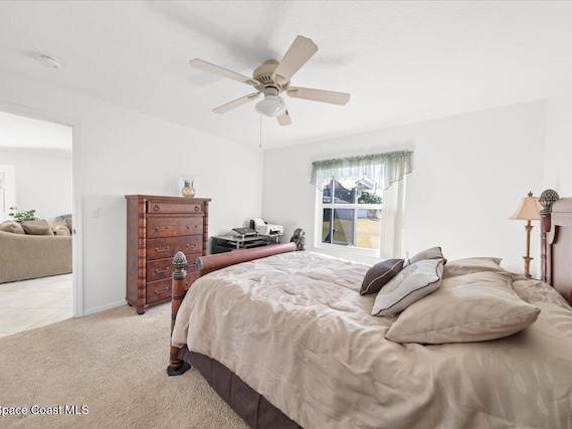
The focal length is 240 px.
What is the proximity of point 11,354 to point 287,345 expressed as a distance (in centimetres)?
231

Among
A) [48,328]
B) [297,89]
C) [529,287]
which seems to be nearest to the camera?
[529,287]

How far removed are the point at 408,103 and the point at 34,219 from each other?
7413mm

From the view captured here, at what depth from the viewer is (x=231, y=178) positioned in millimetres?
4002

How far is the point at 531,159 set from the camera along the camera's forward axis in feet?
8.07

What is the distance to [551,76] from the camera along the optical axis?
78.9 inches

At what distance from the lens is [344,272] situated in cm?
186

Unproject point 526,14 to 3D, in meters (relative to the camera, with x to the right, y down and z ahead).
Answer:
(1.32, -1.11, 1.38)

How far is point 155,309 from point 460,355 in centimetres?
283

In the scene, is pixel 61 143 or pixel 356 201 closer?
pixel 356 201

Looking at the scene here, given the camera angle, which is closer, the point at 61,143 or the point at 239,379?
the point at 239,379

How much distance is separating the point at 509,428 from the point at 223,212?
3690mm

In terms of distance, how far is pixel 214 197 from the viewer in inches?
148

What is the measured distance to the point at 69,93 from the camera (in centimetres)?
225

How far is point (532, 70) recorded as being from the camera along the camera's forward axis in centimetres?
193

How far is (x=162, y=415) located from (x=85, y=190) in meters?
2.26

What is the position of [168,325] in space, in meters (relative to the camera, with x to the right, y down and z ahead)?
(-1.19, 1.11, 2.30)

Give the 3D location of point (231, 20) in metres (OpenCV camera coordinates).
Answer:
(-0.33, -1.15, 1.38)

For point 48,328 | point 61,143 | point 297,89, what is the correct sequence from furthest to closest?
1. point 61,143
2. point 48,328
3. point 297,89

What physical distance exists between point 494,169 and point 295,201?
2568mm

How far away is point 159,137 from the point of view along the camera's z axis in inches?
118

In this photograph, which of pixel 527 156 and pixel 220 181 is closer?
pixel 527 156

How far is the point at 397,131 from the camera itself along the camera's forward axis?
3.17 m
